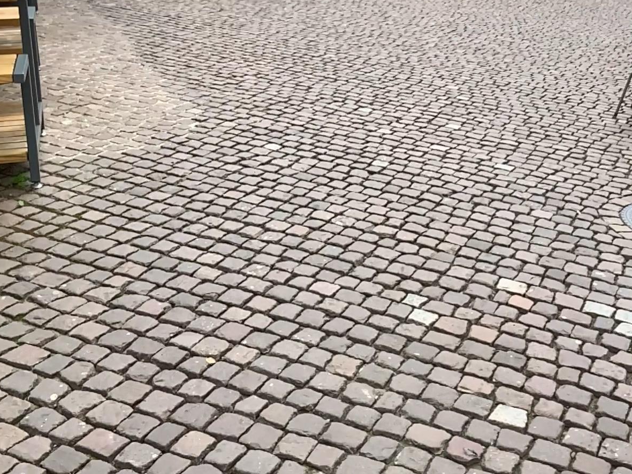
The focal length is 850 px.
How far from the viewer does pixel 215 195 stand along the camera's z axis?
166 inches

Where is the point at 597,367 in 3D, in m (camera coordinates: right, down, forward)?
(0.96, 0.45, 2.89)

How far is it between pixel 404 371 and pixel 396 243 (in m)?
1.05

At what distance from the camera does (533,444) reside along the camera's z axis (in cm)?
246

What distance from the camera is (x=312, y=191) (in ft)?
14.0

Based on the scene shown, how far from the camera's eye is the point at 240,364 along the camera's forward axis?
9.14 ft

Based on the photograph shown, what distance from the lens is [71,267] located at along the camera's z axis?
339cm

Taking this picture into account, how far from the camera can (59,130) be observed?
5.07m

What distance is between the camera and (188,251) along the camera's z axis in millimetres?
3600

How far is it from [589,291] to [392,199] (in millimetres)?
1141

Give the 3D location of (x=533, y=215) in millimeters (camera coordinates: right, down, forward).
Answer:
(1075, -105, 4178)

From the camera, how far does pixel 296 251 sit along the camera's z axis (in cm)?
365

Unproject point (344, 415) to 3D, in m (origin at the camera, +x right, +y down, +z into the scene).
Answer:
(0.09, 0.52, 2.55)

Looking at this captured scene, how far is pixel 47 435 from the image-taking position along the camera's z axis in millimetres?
2428
